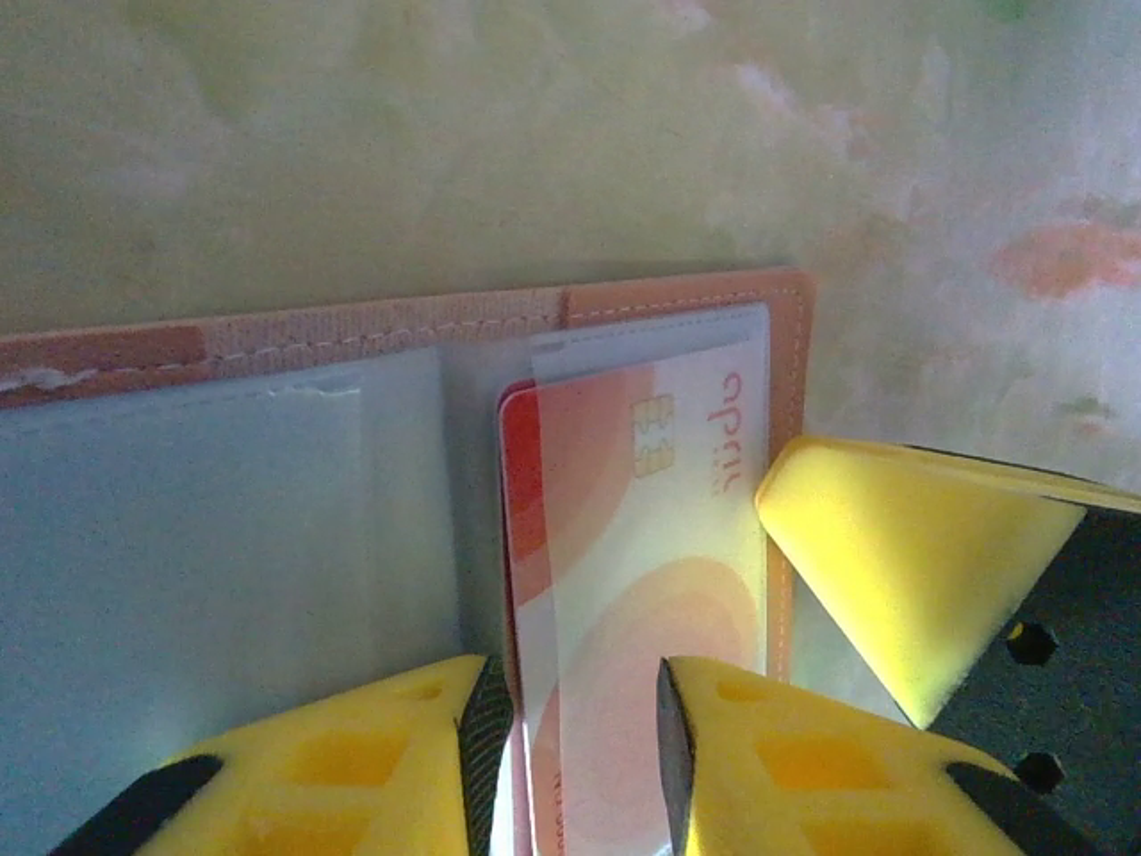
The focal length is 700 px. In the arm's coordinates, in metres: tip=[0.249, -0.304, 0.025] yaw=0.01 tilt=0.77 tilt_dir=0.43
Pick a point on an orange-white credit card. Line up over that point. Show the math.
Orange-white credit card: at (644, 535)
Spot straight below the gripper: (540, 623)
Offset right in the picture ≈ 0.020 m
Offset up in the picture ≈ 0.008 m
Picture right, in the arm's axes = (cos(yaw), sin(yaw)) = (cos(0.01), sin(0.01)) = (1.000, 0.010)
Picture up, in the arm's axes = (-sin(yaw), cos(yaw)) = (-0.010, 1.000)
Move = offset right × picture right + offset up × picture up = 0.020 × (1.000, 0.010) + 0.008 × (-0.010, 1.000) = (0.020, 0.008) m
Target = tip + move = (0.249, -0.304) + (0.020, 0.008) = (0.269, -0.296) m
Distance to move = √(0.020² + 0.008²) = 0.022 m
Lined up before moving (within 0.02 m)? 0.022 ≥ 0.02, so no
